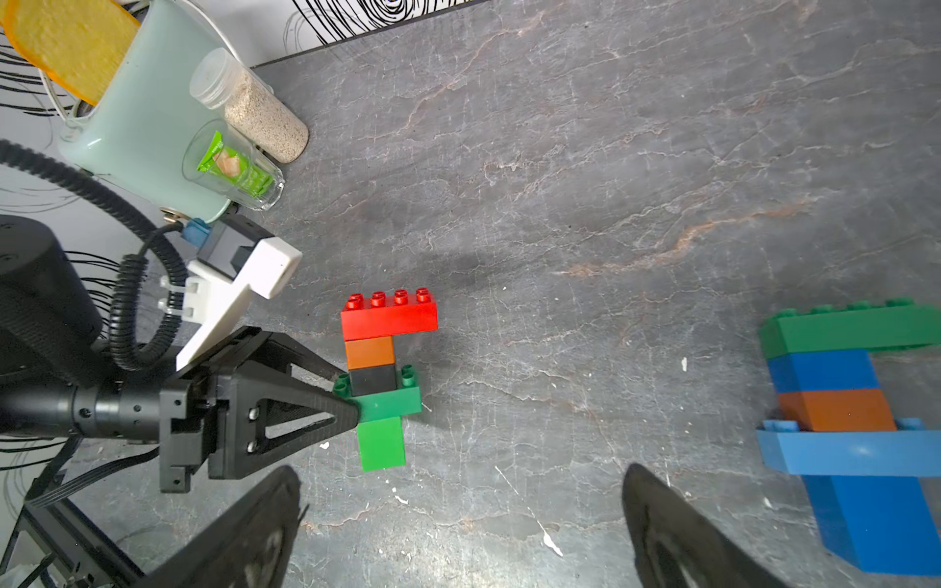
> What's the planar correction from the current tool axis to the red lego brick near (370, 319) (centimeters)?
left: 6.4 centimeters / down: 3.0 centimeters
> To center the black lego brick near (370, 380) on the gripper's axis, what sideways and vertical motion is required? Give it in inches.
left: 2.6 inches / down: 2.7 inches
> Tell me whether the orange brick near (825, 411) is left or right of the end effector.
right
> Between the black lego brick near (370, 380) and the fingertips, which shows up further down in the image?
the fingertips
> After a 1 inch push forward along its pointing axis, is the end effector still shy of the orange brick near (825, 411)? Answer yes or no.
yes
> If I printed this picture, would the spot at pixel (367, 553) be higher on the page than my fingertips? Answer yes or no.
no
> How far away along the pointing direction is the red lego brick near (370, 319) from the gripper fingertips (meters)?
0.134 meters
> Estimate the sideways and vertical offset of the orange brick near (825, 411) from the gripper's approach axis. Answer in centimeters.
right: 19.3 centimeters / down: 4.3 centimeters
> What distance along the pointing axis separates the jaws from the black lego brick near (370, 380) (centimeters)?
12.1 centimeters
